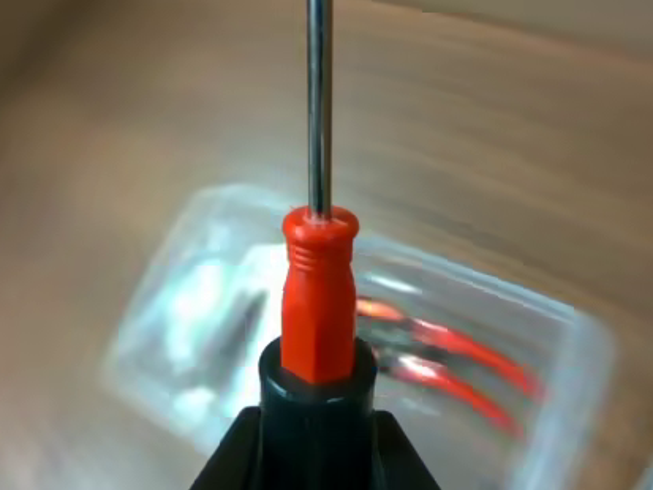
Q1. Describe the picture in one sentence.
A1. A black gripper holds a red-handled screwdriver with a metal shaft above a clear plastic container with a red-handled tool in it, on a wood-like surface.

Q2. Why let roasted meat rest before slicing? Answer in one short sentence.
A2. Resting helps the meat keep its juices when it is cut.

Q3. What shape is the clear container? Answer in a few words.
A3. Rectangular with rounded corners

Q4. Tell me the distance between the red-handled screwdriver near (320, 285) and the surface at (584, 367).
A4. Approximately 15 inches

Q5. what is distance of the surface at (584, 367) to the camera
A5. Approximately 16 inches

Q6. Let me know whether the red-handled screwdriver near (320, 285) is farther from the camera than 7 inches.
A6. No

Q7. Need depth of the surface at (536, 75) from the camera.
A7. Approximately 20 inches

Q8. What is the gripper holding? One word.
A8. Screwdriver

